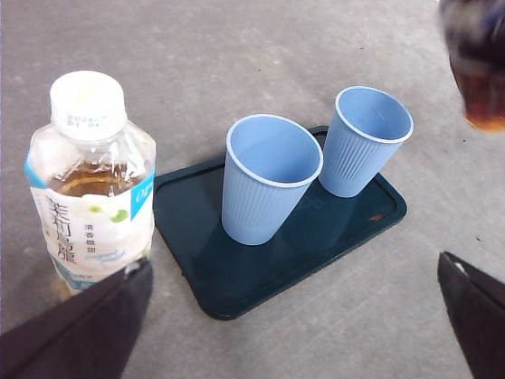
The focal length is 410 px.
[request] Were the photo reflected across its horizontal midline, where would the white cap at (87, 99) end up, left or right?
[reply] left
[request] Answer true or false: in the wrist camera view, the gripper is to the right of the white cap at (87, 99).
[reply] true
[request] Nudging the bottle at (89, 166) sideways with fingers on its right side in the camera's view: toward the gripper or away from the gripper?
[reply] away from the gripper
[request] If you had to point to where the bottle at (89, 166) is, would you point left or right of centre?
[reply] left
